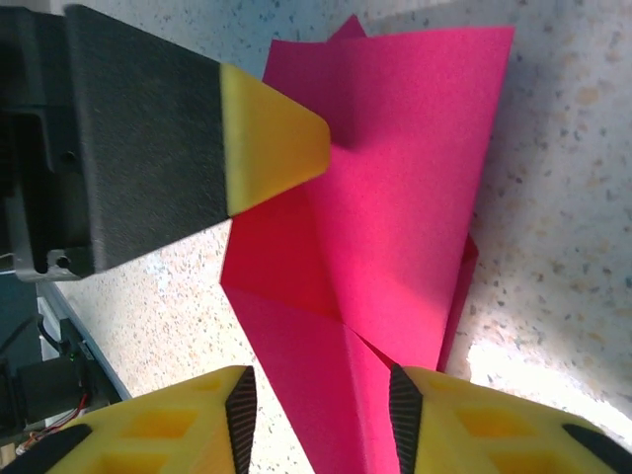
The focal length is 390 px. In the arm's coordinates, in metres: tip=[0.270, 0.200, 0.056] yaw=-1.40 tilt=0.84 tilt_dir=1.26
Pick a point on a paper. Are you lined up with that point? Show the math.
Paper: at (350, 266)
Where the gripper would land if it went straight down: (421, 335)
Gap right in the image ≈ -0.028 m
Gap up in the image ≈ 0.019 m
Image right, in the arm's axes = (cos(yaw), sin(yaw)) = (cos(-1.40), sin(-1.40)) = (0.170, -0.985)
Image up, in the arm's axes = (-sin(yaw), cos(yaw)) = (0.985, 0.170)
Move = gap right × image right + gap up × image up = -0.028 × (0.170, -0.985) + 0.019 × (0.985, 0.170) = (0.014, 0.031) m
Target = tip + move = (0.270, 0.200) + (0.014, 0.031) = (0.284, 0.231) m
Length of the move = √(0.014² + 0.031²) = 0.034 m
Lined up (within 0.02 m)? 0.034 ≥ 0.02, so no
